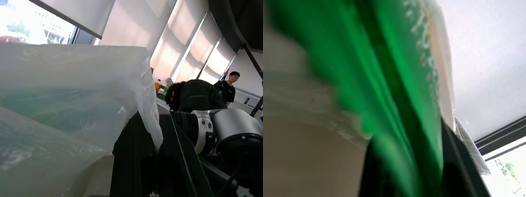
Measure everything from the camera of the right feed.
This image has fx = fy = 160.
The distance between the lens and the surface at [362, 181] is 0.062m.
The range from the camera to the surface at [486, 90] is 0.589m.
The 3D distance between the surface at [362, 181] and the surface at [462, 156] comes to 0.040m.
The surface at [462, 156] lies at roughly 0.064m from the camera.
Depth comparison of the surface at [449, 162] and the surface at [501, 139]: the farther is the surface at [501, 139].
